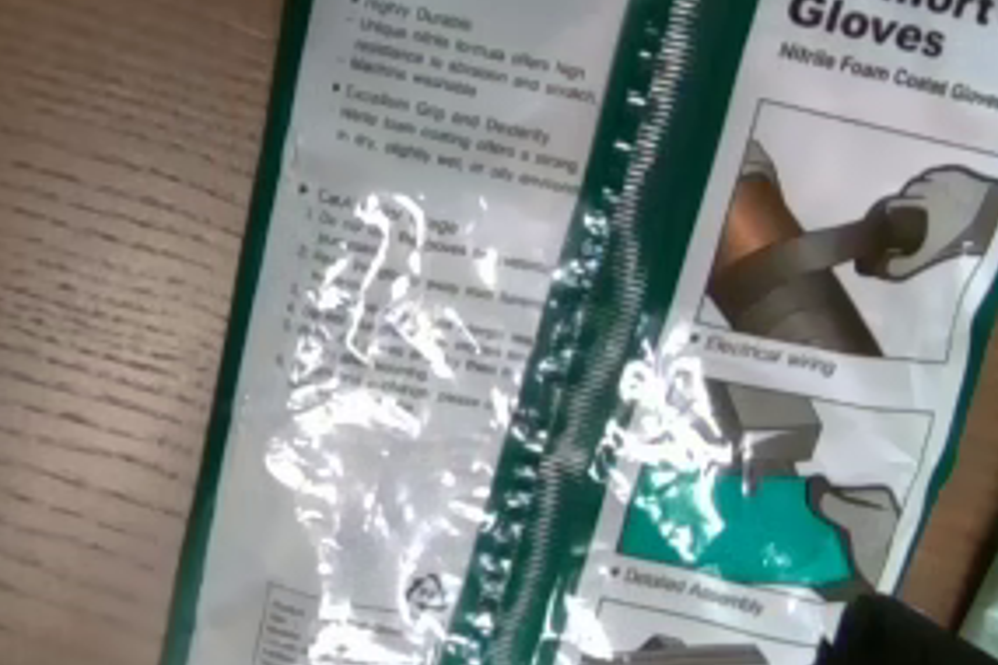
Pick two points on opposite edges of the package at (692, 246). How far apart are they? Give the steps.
Real size ~ 13.0 cm
Opposite edges: (260, 162), (992, 305)
Size in pixels = sqrt((992 - 260)**2 + (305 - 162)**2) = 746 px
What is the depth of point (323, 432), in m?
0.208
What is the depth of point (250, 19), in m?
0.202
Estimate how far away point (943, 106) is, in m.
0.186
